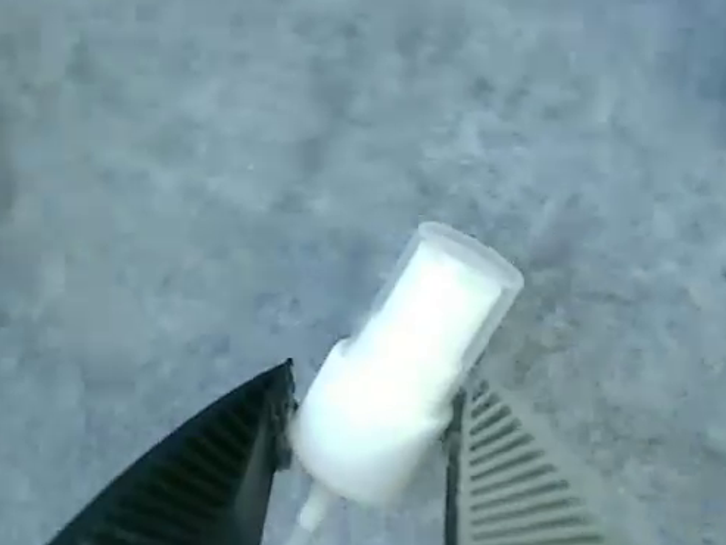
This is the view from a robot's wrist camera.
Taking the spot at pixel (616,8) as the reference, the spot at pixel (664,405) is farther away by 29 mm.
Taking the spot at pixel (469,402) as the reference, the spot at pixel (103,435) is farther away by 38 mm.
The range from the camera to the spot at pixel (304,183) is 126 mm.
